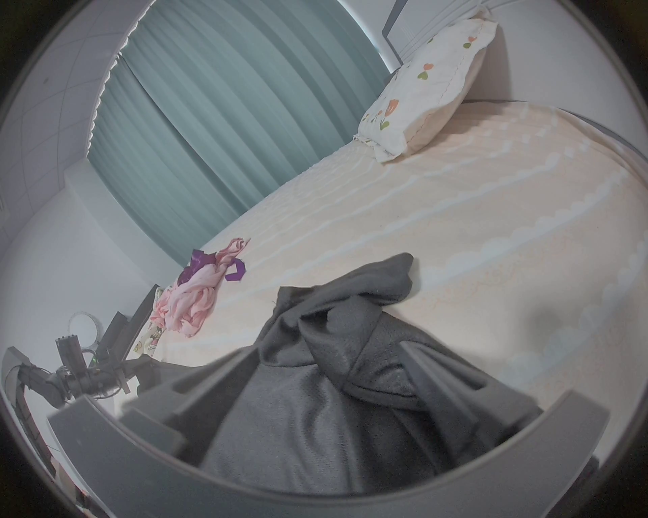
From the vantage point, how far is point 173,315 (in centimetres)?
28.6

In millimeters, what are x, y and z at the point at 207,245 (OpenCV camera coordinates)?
(-975, -120, 1313)

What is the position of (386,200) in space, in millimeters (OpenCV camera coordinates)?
(83, -76, 214)

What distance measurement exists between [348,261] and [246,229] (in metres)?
0.594

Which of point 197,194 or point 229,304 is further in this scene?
point 197,194

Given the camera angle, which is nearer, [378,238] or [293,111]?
[378,238]

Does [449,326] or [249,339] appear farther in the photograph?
[249,339]

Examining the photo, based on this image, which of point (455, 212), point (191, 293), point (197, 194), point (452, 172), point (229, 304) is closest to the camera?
point (455, 212)

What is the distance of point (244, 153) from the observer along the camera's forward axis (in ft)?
3.874

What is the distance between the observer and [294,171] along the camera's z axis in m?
1.274

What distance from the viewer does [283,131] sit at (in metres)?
1.072

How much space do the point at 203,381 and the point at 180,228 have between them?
2.383 metres

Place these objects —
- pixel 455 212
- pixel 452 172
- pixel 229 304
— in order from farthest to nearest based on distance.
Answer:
1. pixel 229 304
2. pixel 452 172
3. pixel 455 212

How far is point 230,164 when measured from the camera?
1240 mm

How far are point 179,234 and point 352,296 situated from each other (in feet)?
8.138

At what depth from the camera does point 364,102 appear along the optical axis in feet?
3.036

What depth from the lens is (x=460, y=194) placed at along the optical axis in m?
0.146

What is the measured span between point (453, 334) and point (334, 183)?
0.391 metres

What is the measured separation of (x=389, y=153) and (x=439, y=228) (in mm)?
247

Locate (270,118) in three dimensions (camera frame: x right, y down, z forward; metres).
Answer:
(-0.371, -0.999, 1.006)

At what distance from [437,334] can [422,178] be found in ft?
0.661

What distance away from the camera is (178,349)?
0.917 ft

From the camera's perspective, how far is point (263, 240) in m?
0.405
